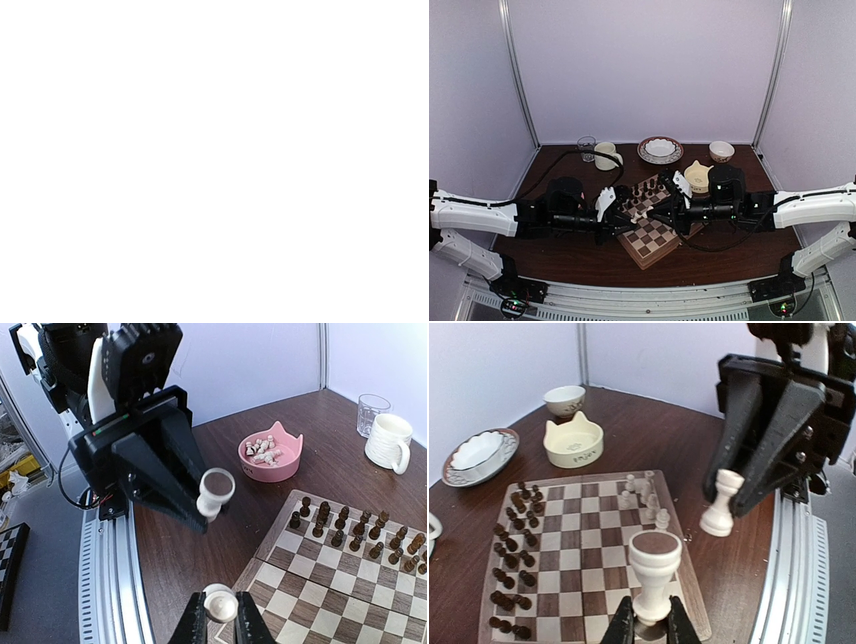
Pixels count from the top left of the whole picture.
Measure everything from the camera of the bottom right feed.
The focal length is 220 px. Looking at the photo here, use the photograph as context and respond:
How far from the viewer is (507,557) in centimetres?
24.6

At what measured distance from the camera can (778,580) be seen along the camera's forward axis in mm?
287

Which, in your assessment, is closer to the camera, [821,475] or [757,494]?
[757,494]

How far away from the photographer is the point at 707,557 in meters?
0.315

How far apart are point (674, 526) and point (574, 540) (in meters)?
0.144

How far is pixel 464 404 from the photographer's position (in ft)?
1.359

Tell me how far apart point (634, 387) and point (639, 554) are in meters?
0.798

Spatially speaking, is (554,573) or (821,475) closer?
(554,573)

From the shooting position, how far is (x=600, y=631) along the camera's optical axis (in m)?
0.214

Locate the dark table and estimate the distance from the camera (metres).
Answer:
(695, 450), 0.497 metres

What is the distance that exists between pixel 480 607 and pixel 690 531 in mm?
343

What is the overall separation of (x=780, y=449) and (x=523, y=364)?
2.350 feet

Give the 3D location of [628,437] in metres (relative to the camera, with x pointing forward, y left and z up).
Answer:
(0.519, 0.048, 0.124)

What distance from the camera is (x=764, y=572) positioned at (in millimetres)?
298

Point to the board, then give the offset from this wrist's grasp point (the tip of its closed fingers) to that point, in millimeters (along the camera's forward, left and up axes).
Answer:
(582, 547), offset (196, 90, -24)

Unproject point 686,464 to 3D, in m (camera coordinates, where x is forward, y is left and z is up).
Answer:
(0.461, -0.078, 0.054)

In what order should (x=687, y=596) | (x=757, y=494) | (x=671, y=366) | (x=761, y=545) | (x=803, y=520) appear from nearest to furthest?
(x=757, y=494)
(x=687, y=596)
(x=761, y=545)
(x=803, y=520)
(x=671, y=366)

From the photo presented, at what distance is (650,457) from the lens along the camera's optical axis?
472 mm

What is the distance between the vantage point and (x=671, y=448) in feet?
1.630
